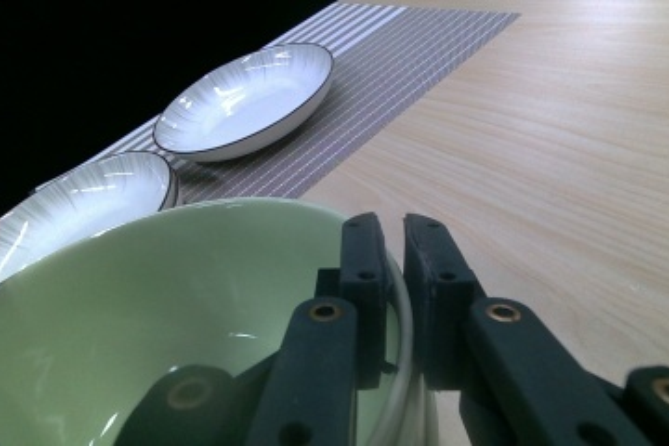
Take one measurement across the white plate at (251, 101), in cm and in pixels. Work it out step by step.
Actual span: about 17.4 cm
Opposite edges: (156, 143), (332, 68)
Span in the image = sqrt((332 - 156)^2 + (143 - 68)^2) = 191 px
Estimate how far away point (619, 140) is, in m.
0.238
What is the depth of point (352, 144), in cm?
32.0
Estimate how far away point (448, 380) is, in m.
0.080
